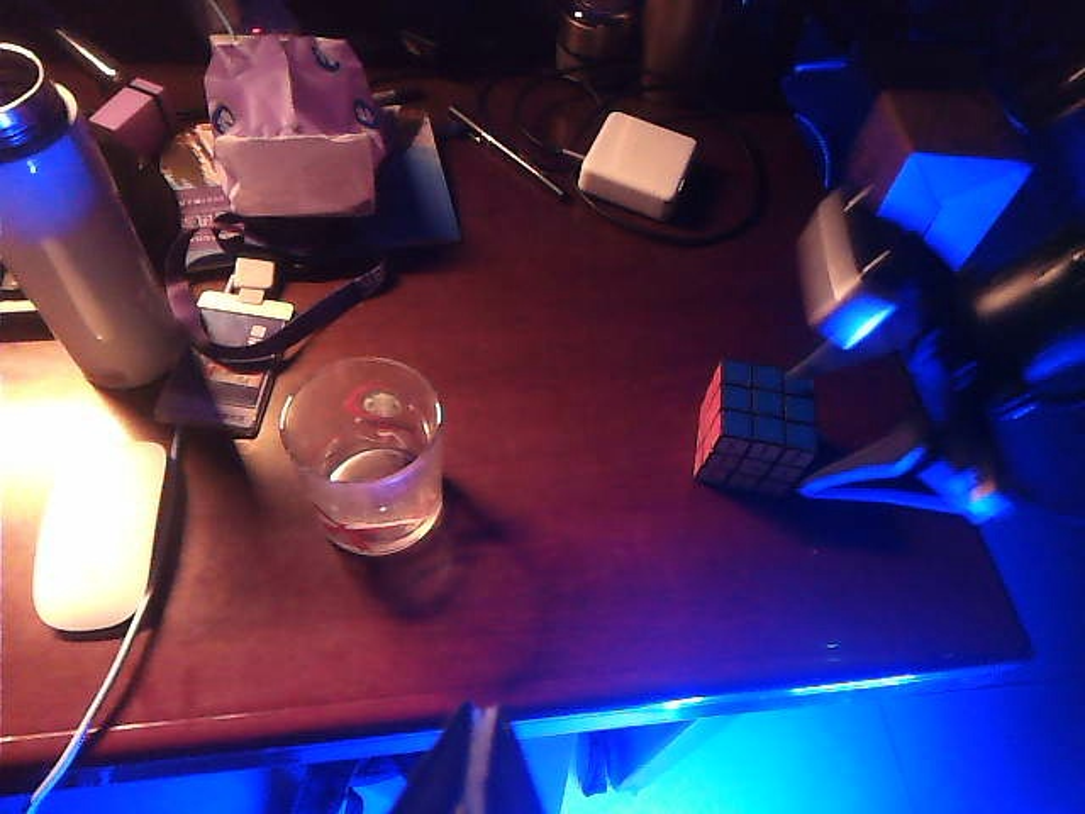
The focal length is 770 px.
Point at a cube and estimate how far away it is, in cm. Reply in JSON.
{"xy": [758, 429], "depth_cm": 44.8}
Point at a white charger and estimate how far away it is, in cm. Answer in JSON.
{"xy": [639, 165], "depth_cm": 61.5}
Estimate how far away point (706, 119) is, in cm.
69.9
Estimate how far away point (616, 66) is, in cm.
69.6
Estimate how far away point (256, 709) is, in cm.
39.6
